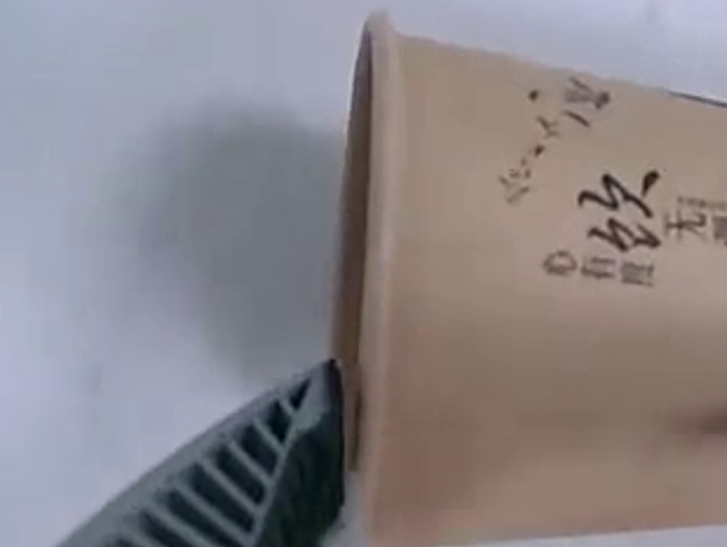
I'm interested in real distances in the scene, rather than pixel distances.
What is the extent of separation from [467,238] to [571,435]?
2.6 centimetres

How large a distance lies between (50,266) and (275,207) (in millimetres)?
37

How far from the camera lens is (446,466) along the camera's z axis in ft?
0.392

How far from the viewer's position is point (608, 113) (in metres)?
0.126

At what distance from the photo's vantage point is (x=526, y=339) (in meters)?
0.116

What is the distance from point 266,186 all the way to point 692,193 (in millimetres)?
73

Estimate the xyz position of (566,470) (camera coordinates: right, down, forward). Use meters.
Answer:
(0.023, 0.022, 0.123)

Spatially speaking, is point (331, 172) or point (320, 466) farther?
point (331, 172)

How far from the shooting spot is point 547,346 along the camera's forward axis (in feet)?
0.383

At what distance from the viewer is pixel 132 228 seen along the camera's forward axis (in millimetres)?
172

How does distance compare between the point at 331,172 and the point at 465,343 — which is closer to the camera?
the point at 465,343

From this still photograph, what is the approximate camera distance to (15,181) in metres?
0.172

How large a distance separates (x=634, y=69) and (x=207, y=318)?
80mm

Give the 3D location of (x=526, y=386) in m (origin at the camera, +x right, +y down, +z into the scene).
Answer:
(0.018, 0.012, 0.117)

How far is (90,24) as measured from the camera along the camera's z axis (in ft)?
0.554

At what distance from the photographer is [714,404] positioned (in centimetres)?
12.3

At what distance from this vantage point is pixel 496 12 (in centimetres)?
16.9

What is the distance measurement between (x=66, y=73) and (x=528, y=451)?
0.097m

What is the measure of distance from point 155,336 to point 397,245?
0.241ft

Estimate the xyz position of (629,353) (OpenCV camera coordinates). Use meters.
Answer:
(0.030, 0.009, 0.119)
